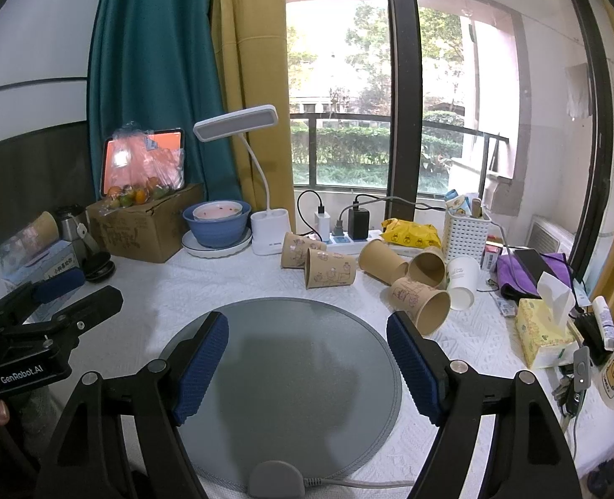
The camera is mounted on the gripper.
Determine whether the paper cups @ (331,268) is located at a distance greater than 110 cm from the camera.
no
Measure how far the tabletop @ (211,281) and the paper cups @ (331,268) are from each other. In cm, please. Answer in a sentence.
The straight-line distance between the tabletop @ (211,281) and the paper cups @ (331,268) is 23.4 cm.
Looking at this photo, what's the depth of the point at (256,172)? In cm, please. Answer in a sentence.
Along the camera's viewing axis, the point at (256,172) is 58.8 cm out.
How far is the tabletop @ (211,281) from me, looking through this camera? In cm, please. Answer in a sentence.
The distance from the camera to the tabletop @ (211,281) is 47.9 cm.
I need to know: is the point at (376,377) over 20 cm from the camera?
yes
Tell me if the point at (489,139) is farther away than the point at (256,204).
yes
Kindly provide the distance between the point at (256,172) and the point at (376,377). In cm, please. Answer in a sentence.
In the real scene, the point at (256,172) and the point at (376,377) are separated by 50.2 cm, point to point.
